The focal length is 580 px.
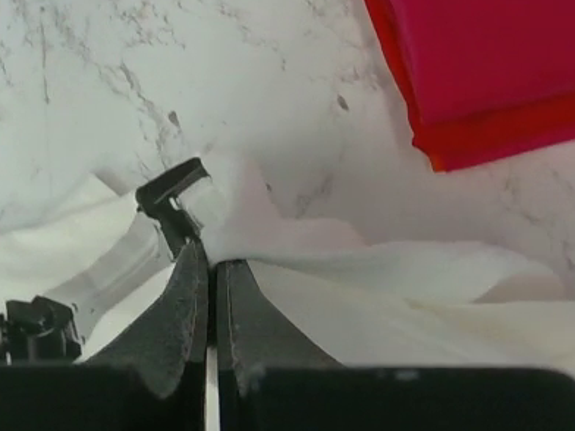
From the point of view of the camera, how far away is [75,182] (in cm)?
43.8

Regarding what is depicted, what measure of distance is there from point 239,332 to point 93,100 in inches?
16.07

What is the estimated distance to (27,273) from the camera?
15.68 inches

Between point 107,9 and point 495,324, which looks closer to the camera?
point 495,324

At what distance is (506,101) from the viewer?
301 mm

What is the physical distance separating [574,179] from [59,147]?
371 millimetres

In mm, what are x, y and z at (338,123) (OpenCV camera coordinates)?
(35, -65, 406)

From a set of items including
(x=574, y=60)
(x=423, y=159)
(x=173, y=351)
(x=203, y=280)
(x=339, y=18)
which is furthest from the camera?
(x=339, y=18)

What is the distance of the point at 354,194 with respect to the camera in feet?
1.290

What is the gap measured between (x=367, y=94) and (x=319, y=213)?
3.60 inches

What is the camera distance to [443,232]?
37.7 centimetres

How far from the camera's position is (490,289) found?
0.298 m

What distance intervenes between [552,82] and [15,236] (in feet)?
1.201

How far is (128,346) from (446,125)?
0.267m

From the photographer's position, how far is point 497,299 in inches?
11.91

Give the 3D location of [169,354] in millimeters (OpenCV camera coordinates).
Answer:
(-17, 19, 81)

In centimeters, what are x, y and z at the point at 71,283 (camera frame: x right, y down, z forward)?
(-15.2, 4.8, 39.1)

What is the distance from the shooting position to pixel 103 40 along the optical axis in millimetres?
464

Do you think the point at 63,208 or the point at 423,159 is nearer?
the point at 423,159

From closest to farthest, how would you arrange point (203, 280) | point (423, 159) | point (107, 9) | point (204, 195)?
point (203, 280) → point (204, 195) → point (423, 159) → point (107, 9)

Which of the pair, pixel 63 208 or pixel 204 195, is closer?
pixel 204 195

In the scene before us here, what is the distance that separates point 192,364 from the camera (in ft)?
0.253

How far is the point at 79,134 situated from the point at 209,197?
0.158 meters
